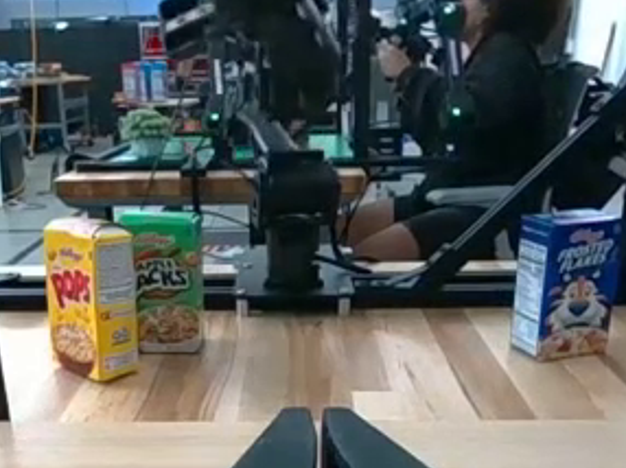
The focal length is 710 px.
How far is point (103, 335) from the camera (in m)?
0.599
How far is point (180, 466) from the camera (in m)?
0.476
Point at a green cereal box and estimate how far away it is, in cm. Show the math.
Position in the image: (163, 232)
Endpoints: (160, 213), (160, 351)
Span in the image = 351 - 213 = 138 px
True span ~ 12.8 cm
Distance from the camera = focal length * true span / span in the image = 710 * 12.8 / 138 = 65.9 cm
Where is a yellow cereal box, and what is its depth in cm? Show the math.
Position in the image: (90, 278)
Endpoints: (88, 220), (94, 380)
Span in the image = sqrt((94 - 88)**2 + (380 - 220)**2) = 160 px
True span ~ 13.6 cm
Distance from the camera = focal length * true span / span in the image = 710 * 13.6 / 160 = 60.4 cm
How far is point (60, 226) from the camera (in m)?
0.599
